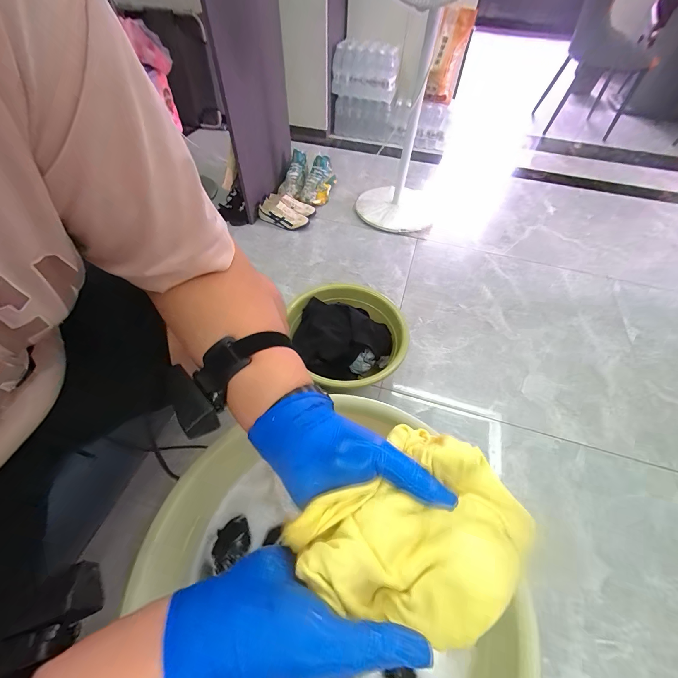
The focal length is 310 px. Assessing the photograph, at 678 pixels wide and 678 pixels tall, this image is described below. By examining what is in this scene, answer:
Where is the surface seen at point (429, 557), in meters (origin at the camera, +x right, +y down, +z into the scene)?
(0.067, 0.161, 0.227)

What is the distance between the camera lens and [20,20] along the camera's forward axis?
148mm

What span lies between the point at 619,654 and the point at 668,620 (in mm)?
142

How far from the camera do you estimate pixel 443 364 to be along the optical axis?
1.027 meters

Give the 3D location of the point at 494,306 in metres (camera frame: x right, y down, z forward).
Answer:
(0.587, -0.121, 1.170)

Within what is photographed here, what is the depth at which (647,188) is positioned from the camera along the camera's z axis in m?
1.558

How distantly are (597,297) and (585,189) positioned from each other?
699mm

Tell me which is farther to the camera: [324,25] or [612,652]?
[324,25]

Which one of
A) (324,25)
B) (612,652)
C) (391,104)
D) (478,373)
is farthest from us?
(324,25)

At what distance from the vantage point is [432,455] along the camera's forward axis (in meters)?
0.241

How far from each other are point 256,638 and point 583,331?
4.353 feet

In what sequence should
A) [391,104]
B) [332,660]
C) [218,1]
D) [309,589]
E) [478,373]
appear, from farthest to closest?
[391,104] → [218,1] → [478,373] → [309,589] → [332,660]

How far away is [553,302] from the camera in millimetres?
1191

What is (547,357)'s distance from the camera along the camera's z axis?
105.2 cm

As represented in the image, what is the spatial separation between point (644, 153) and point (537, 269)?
1404mm

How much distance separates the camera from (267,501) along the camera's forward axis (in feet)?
1.434

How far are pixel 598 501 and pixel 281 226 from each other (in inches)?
57.31

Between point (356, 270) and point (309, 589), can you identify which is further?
point (356, 270)

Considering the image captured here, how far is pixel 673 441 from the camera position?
0.881 m

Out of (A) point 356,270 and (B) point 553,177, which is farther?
(B) point 553,177

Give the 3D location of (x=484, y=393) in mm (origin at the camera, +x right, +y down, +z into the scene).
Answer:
(454, 168, 964)

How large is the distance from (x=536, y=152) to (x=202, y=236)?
7.221 feet

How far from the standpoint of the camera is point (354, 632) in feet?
0.634
